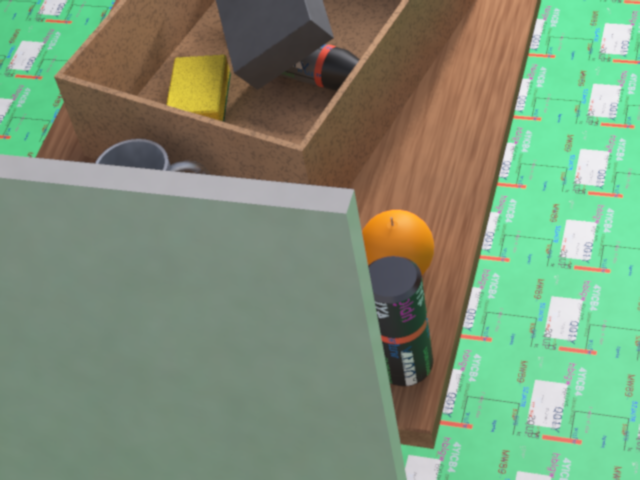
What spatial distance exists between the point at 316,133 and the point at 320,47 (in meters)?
0.211

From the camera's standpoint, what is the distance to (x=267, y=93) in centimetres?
160.6

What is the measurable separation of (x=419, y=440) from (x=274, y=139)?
1.057ft

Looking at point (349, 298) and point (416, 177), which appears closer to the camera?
point (349, 298)

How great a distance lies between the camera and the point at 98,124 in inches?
59.99

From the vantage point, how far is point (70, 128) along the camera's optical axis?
1.619 metres

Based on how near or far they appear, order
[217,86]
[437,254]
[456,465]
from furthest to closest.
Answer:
[456,465] > [217,86] > [437,254]

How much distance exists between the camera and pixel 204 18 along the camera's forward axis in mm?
1705

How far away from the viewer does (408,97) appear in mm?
1570

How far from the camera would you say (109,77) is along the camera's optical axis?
1575 mm

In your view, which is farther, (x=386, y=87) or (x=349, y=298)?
(x=386, y=87)

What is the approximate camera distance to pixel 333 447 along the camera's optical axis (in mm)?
1103

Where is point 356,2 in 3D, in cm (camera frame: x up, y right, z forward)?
(27.9, 4.3, 168.5)

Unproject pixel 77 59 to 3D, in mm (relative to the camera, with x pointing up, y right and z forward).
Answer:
(191, -256, 1513)

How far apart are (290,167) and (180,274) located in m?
0.446

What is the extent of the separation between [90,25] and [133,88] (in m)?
1.284

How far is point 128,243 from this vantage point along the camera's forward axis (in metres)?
0.962
